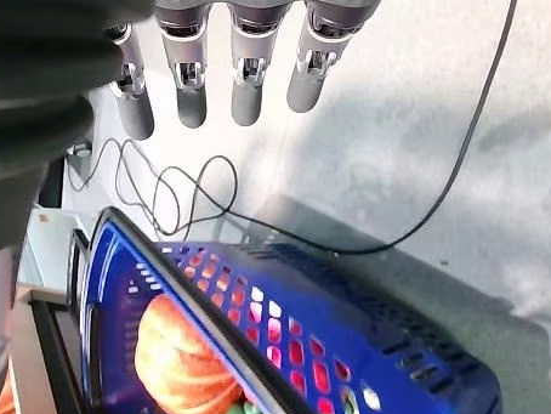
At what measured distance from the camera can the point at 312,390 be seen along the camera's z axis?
0.27 m

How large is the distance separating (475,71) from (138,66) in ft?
1.63

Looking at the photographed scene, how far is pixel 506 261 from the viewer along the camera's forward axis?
48.3 cm

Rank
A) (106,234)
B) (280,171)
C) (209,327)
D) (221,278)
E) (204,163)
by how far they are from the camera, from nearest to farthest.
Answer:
(209,327) → (221,278) → (106,234) → (280,171) → (204,163)

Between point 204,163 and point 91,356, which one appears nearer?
point 91,356

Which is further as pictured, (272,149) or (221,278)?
(272,149)

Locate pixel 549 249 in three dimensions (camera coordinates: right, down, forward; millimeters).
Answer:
(291, 47, 464)

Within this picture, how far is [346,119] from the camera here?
632 mm

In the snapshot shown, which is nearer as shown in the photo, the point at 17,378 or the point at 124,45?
the point at 124,45

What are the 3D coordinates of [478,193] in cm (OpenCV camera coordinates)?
(24.2, -1.5, 51.0)

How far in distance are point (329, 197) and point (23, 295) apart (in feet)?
1.80

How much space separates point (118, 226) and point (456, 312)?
418 mm

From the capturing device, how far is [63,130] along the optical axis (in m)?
0.06

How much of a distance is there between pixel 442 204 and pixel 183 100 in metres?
0.44

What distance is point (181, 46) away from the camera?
0.465 feet

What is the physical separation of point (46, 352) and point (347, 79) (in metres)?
0.63

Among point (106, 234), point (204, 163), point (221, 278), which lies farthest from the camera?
point (204, 163)

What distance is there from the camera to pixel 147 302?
1.762 ft

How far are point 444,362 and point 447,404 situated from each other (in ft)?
0.24

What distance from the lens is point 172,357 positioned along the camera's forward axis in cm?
41.4

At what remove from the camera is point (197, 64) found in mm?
152

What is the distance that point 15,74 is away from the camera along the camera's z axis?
4.4cm

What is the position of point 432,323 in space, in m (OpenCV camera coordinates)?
(0.196, 0.149, 0.522)
